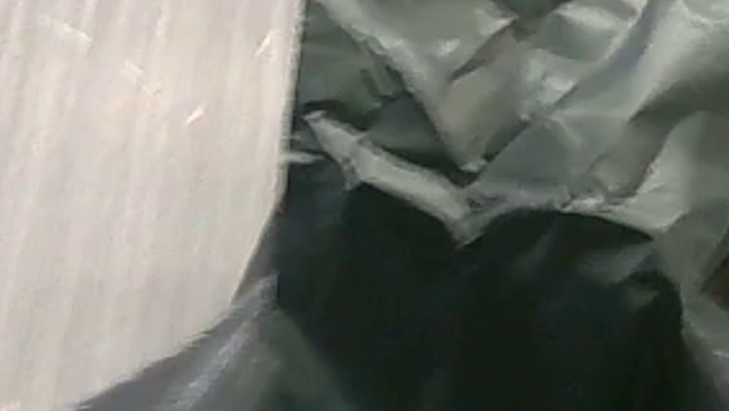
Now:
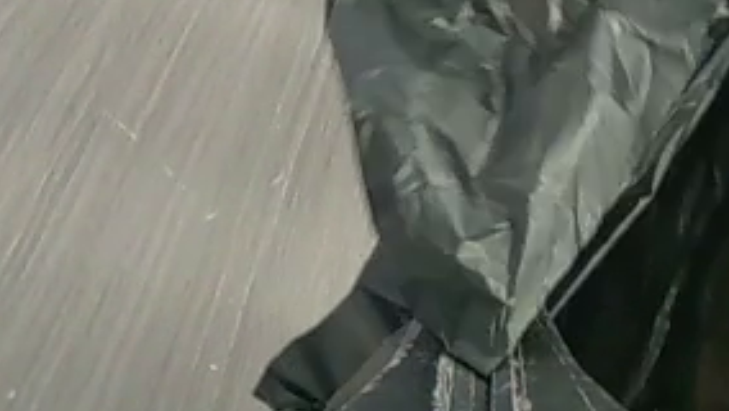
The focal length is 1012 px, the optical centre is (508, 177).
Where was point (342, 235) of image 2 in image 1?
hidden
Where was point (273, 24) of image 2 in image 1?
out of view
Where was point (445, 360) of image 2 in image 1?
on the gripper
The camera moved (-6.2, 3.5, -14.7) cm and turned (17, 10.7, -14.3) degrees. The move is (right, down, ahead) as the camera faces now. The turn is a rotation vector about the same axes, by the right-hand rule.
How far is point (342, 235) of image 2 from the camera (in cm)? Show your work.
Match in image 1: hidden, so can't triangulate
Depth by eye ≈ 58.3 cm
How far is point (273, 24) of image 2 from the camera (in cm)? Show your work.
Match in image 1: out of view, so can't triangulate
Depth by eye ≈ 68.1 cm
